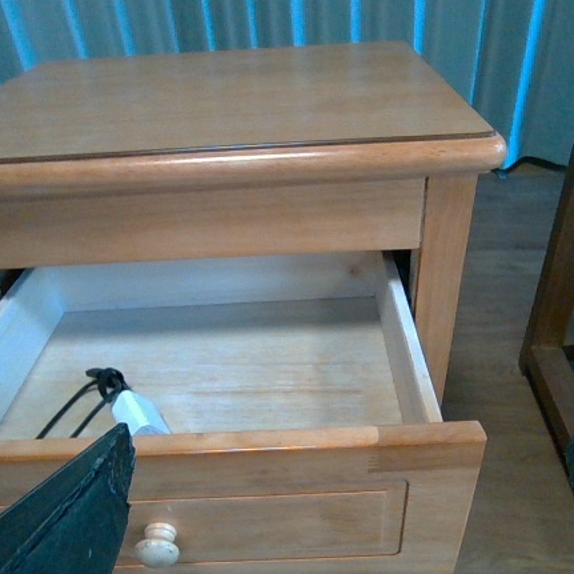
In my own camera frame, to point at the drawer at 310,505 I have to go down.
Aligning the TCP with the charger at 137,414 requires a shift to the left.
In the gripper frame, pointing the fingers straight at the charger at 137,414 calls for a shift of 128 millimeters to the left and 192 millimeters down.
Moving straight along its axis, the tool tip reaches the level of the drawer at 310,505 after 133 millimeters.
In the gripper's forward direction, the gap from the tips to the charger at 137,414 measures 230 millimeters.
